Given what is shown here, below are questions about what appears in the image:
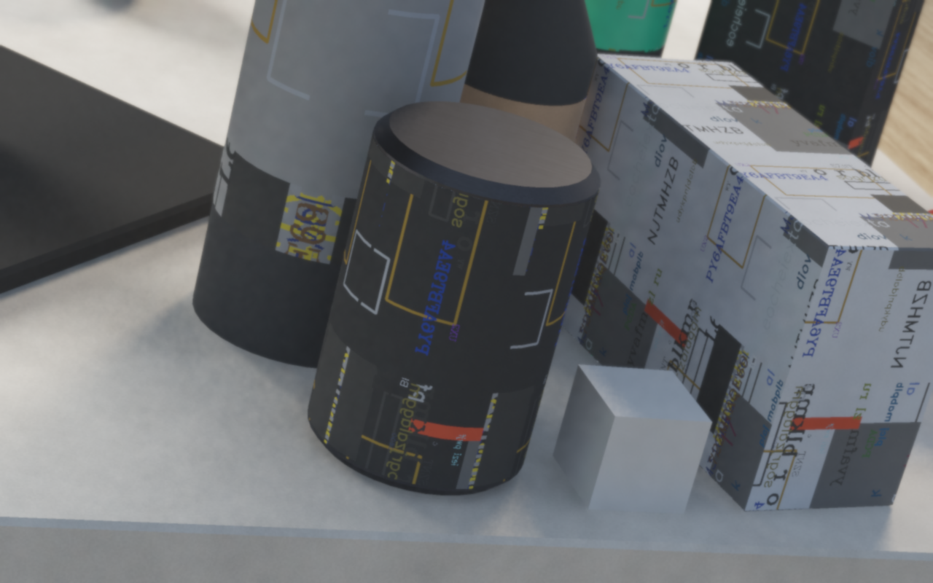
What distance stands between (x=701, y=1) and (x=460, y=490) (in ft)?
2.133

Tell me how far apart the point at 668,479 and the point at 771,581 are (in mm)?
49

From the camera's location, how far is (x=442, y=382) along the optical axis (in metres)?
0.797

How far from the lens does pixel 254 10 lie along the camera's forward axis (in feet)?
2.823

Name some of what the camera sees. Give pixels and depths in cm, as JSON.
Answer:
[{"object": "box", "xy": [756, 281], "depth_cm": 85.4}]

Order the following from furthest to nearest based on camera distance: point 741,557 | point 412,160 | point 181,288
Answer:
point 181,288
point 741,557
point 412,160

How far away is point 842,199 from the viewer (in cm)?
86.4

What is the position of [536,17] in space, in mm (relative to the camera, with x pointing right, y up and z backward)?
(25, 97, -904)

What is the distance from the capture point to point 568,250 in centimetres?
79.5

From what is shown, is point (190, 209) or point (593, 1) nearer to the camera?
point (190, 209)

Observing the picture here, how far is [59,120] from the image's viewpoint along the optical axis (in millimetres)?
1006

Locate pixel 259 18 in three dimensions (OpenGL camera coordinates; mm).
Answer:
(-70, 92, -854)

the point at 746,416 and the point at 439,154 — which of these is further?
the point at 746,416

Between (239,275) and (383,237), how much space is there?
0.101m

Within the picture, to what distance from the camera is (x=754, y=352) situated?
855mm

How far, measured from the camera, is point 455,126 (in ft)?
2.659

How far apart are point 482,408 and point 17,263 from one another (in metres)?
0.183

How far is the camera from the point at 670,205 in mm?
900
